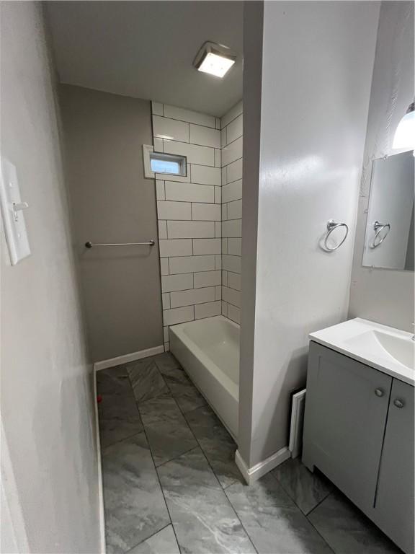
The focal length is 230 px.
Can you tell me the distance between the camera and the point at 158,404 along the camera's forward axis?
69.7 inches

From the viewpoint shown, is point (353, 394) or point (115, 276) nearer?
point (353, 394)

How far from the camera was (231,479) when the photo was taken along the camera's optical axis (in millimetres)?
1227

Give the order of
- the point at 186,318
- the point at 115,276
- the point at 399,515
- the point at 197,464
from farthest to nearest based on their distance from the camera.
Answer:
1. the point at 186,318
2. the point at 115,276
3. the point at 197,464
4. the point at 399,515

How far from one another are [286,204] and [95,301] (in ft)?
6.02

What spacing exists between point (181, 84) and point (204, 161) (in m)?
0.65

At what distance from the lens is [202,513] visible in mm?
1082

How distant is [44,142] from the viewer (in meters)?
0.68

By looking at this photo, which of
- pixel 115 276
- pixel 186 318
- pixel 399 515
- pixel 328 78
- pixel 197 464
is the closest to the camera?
pixel 399 515

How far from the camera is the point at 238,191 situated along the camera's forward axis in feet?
7.07

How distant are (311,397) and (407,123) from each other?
4.62 ft

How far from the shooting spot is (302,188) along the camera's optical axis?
105cm

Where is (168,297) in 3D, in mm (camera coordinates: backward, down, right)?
(-2389, 218, -416)

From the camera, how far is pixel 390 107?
1144 mm

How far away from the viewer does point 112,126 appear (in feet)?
6.31

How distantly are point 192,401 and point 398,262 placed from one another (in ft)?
5.45

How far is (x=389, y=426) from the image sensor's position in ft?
2.87

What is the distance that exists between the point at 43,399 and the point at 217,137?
2.59m

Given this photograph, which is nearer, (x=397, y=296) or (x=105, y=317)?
(x=397, y=296)

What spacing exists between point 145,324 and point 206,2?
7.60ft

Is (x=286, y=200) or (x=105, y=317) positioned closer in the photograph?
(x=286, y=200)

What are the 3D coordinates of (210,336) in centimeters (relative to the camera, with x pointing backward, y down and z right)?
(-252, 67, 4)

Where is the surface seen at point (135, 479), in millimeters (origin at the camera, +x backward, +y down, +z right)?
(-1236, 1108, -393)
